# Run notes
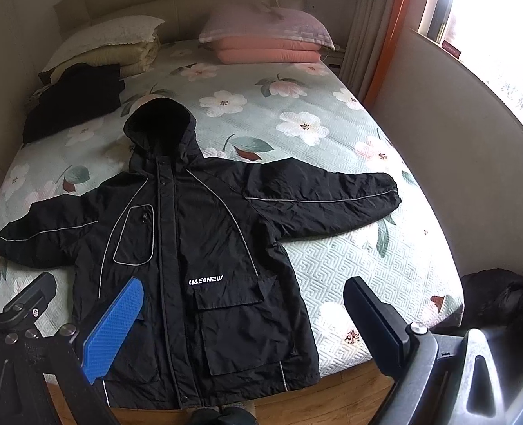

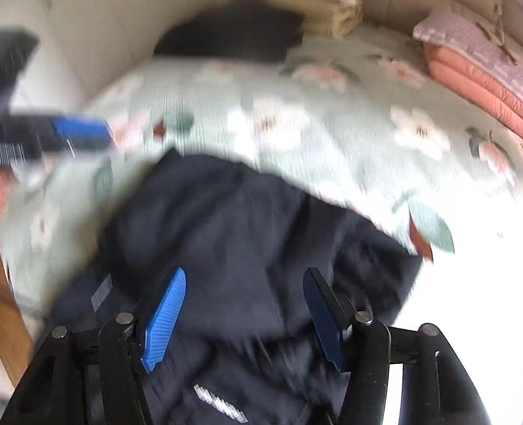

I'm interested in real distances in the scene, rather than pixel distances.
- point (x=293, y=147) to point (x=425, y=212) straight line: 27.6 cm
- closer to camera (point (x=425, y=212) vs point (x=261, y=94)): point (x=425, y=212)
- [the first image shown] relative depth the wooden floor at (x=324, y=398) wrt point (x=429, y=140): -38.8 cm
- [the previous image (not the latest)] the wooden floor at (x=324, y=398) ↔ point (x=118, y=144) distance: 123.5 cm
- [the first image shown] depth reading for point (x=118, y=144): 68.5 cm
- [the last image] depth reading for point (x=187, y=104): 52.0 cm
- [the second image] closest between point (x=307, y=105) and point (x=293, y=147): point (x=293, y=147)
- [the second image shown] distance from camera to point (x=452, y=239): 33.3 cm
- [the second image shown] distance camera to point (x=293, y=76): 57.3 cm
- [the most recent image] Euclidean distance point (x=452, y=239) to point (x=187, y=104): 63.6 cm
